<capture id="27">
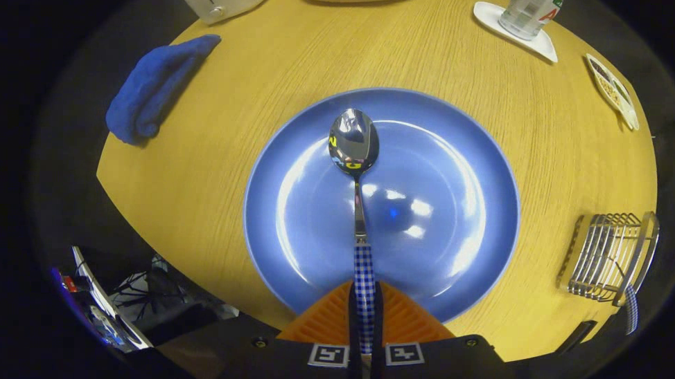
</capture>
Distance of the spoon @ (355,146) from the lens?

approx. 0.153 m

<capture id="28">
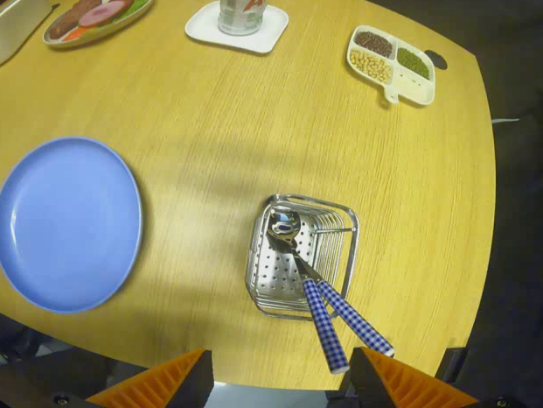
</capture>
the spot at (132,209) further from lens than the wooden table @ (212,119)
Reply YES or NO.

NO

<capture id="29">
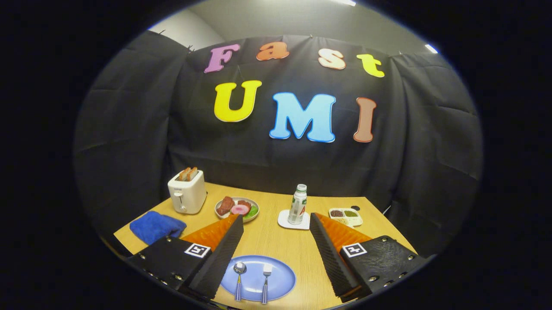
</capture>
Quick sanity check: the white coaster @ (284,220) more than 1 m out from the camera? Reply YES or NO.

NO

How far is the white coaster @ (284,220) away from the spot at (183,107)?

approx. 0.952 m

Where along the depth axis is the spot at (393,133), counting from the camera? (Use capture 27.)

approx. 0.161 m

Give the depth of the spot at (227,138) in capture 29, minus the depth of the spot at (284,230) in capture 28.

0.425 m

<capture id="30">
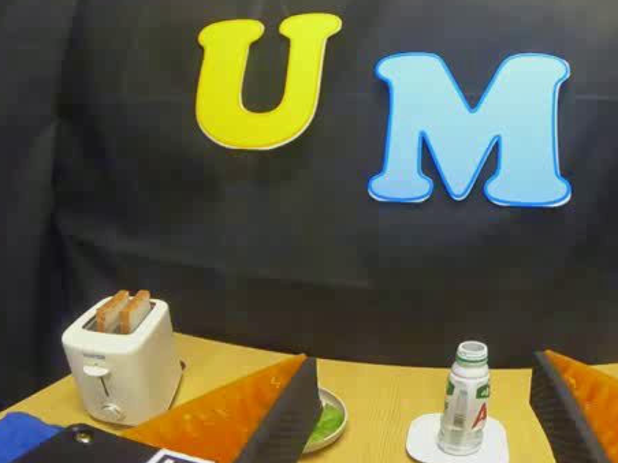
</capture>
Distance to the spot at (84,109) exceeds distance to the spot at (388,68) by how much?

approx. 0.189 m

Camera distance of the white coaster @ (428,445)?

approx. 0.509 m

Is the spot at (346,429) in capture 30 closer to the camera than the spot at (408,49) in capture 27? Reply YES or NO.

NO

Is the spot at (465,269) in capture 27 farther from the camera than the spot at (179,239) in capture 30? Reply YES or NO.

NO

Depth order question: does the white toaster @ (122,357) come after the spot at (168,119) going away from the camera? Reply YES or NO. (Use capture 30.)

NO

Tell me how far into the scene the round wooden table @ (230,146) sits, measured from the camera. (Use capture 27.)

approx. 0.199 m

